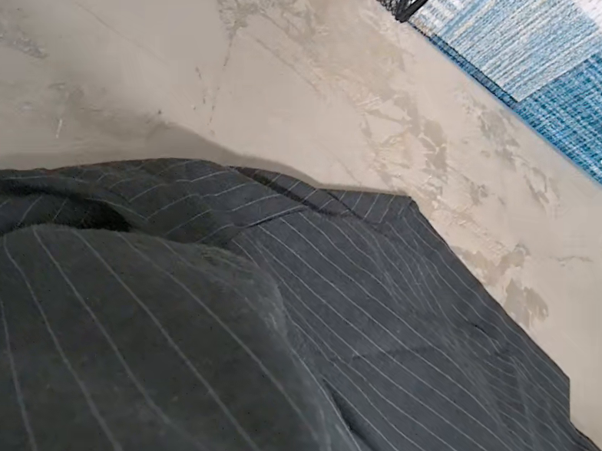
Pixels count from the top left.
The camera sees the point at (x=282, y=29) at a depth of 0.426 meters.
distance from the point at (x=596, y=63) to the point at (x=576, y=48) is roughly 0.028 meters
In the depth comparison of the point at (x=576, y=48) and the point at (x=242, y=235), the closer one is the point at (x=242, y=235).
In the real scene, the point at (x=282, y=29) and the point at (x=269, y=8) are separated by 0.019 meters, point to point.
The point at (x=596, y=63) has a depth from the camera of 0.523 meters.
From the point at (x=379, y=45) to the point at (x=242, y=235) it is 0.248 meters.
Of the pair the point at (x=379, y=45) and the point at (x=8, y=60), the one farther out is the point at (x=379, y=45).
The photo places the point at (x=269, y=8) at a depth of 0.425 meters.
